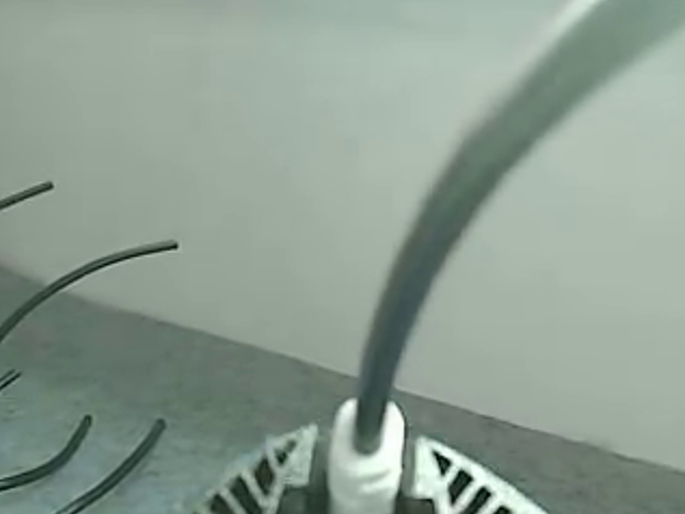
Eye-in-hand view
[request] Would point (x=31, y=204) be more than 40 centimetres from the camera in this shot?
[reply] Yes
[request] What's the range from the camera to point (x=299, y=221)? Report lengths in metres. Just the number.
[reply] 0.590
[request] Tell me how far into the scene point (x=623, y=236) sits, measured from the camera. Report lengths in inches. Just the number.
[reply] 18.6
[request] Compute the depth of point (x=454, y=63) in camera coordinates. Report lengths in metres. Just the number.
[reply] 0.504
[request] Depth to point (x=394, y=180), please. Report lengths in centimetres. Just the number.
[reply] 54.4
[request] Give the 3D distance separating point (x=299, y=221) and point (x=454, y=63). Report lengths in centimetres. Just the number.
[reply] 14.4
